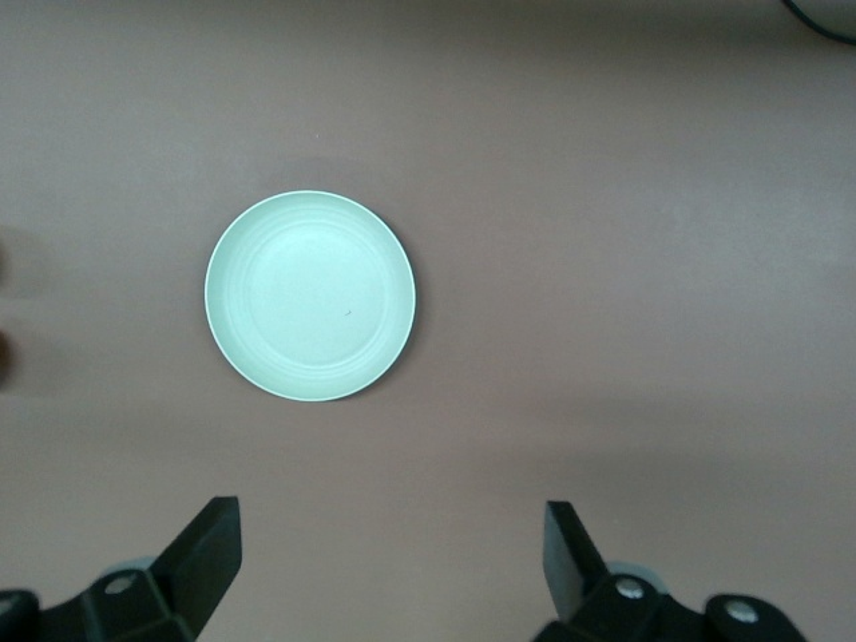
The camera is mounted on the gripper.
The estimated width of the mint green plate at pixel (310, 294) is 22.6 cm.
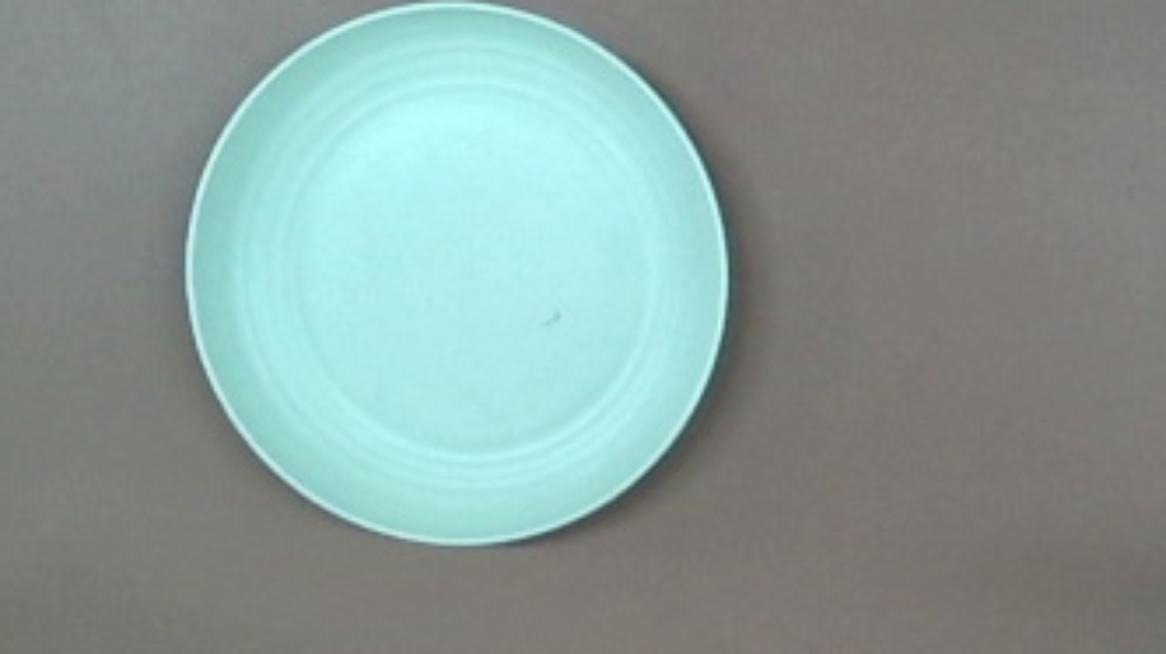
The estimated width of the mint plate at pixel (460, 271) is 22.8 cm.
